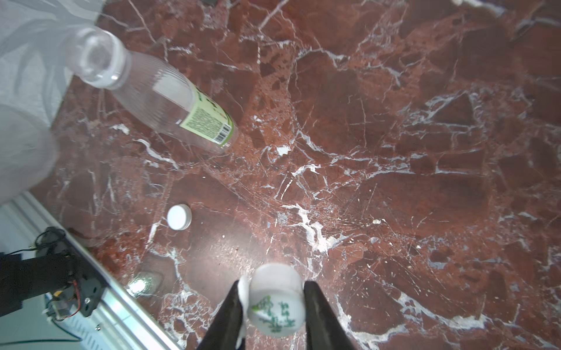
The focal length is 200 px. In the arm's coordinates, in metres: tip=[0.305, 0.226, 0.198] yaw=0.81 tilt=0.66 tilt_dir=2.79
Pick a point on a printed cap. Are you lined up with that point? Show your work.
Printed cap: pixel (274, 306)
Going straight down, the gripper lands at: (275, 288)
Offset right in the image ≈ 0.004 m
Offset up in the image ≈ 0.000 m
Image right, in the arm's axes = (cos(yaw), sin(yaw)) = (cos(0.81), sin(0.81)) = (0.689, 0.724)
Image up, in the arm's axes = (-sin(yaw), cos(yaw)) = (-0.724, 0.689)
Move = offset right × image right + offset up × image up = 0.004 × (0.689, 0.724) + 0.000 × (-0.724, 0.689) = (0.003, 0.003) m
Target = tip + move = (0.305, 0.226) + (0.003, 0.003) = (0.308, 0.229) m
Distance to move = √(0.003² + 0.003²) = 0.004 m
Lined up (within 0.02 m)? 0.004 < 0.02, so yes
